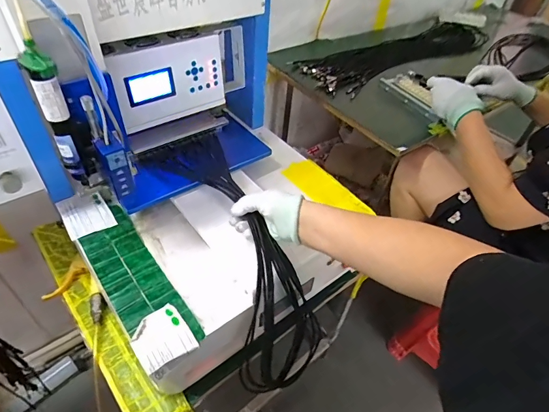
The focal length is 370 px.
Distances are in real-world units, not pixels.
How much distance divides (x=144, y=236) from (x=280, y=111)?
0.685 m

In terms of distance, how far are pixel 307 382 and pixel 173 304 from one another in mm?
768

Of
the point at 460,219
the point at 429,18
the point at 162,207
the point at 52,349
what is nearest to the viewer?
the point at 162,207

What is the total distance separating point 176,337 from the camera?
0.488 m

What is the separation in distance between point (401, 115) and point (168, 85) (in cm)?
56.8

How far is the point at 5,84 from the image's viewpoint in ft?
1.653

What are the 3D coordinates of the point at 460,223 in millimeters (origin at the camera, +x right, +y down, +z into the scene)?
(403, 38, 782)

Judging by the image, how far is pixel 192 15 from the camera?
0.612 m

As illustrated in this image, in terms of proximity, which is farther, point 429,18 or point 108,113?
point 429,18

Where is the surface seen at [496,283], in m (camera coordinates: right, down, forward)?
(0.175, 0.061, 0.283)

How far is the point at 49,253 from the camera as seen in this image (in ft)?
2.439

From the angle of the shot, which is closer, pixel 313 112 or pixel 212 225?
pixel 212 225

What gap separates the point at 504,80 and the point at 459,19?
0.719 m

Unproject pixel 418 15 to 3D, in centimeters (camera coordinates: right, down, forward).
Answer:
(57.0, -75.2, 143.3)

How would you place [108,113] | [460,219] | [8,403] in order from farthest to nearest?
1. [8,403]
2. [460,219]
3. [108,113]

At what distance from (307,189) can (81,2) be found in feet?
1.513

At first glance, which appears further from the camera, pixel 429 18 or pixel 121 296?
pixel 429 18

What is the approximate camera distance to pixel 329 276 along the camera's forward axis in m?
0.637

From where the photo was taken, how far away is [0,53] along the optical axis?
0.480 m

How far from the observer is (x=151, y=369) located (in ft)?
1.521

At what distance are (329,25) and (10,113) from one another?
3.470 ft

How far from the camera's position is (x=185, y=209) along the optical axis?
0.639m

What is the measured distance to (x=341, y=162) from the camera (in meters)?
1.320
